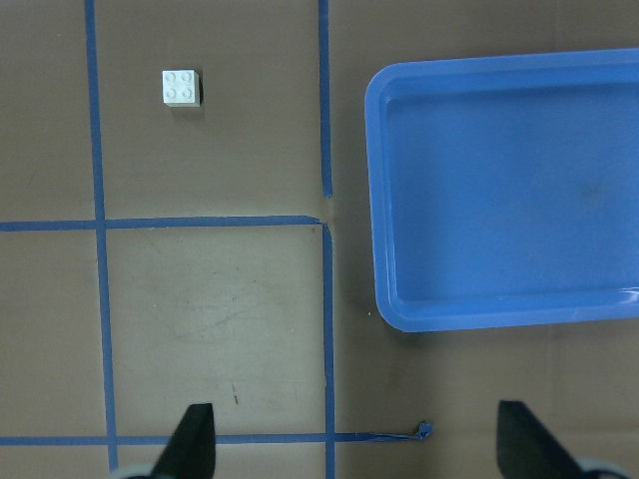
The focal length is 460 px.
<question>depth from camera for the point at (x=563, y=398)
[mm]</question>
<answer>504 millimeters</answer>
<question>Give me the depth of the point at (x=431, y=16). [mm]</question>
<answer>474 millimeters</answer>
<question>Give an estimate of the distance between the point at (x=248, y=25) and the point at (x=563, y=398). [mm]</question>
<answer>520 millimeters</answer>
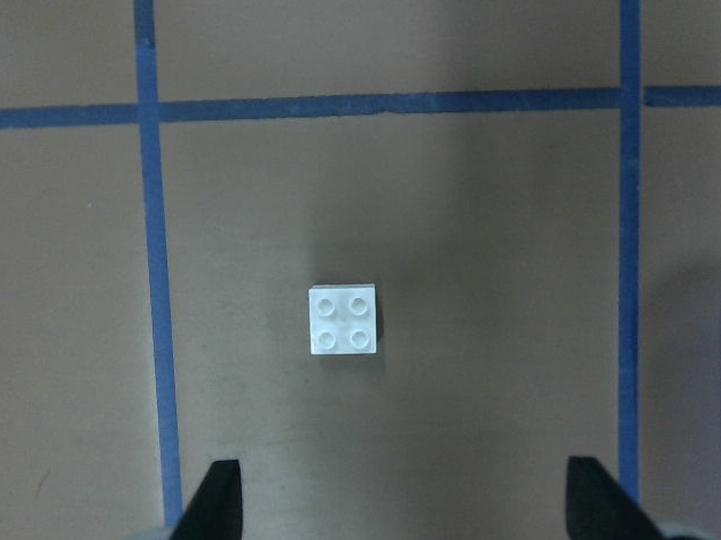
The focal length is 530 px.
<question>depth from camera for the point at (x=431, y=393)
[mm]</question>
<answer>273 millimeters</answer>
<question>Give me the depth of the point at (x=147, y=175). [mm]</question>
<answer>268 millimeters</answer>
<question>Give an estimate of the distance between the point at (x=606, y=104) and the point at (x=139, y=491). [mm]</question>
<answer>310 millimeters</answer>
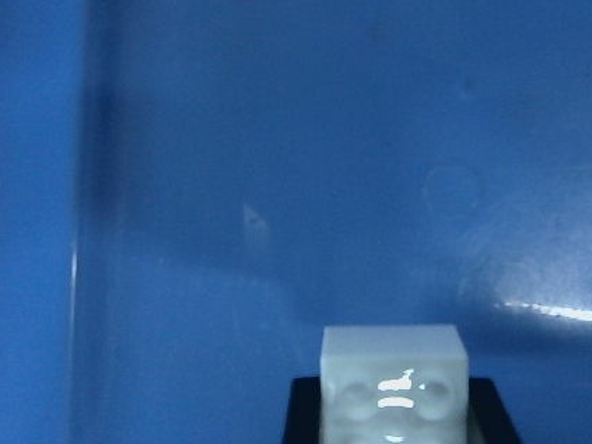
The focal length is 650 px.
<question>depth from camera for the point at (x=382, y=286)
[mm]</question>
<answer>193 millimeters</answer>
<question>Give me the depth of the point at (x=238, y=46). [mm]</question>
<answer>180 millimeters</answer>
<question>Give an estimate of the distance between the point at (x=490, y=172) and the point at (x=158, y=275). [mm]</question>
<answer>102 millimeters</answer>
